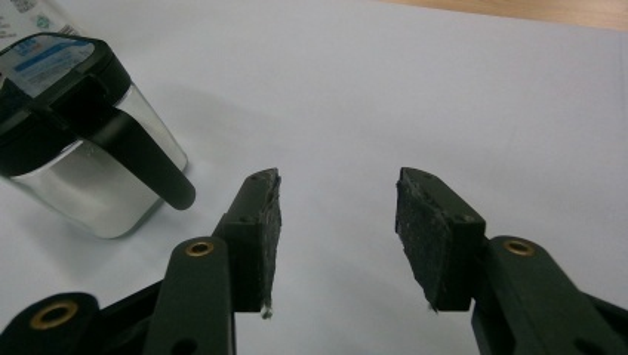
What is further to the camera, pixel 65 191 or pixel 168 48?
pixel 168 48

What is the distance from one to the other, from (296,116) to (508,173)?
137 mm

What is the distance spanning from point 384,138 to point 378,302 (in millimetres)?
101

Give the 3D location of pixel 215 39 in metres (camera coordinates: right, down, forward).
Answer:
(-0.098, -0.139, 0.322)

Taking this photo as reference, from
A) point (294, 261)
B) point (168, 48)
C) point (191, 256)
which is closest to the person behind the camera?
point (191, 256)

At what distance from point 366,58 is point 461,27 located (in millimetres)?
84

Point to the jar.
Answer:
(89, 148)

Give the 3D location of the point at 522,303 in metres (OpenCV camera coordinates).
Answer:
(0.035, 0.022, 0.054)

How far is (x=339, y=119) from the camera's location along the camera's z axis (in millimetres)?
220

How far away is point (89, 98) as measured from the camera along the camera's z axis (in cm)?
13.1

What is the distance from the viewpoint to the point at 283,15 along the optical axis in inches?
12.93

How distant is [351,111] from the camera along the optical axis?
0.731 ft

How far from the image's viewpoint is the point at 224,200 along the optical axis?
7.66 inches

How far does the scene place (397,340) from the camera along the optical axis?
13.3 centimetres

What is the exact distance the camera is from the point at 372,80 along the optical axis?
0.785 feet

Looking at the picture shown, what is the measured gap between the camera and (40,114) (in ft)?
0.409

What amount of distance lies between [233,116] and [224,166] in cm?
4.9
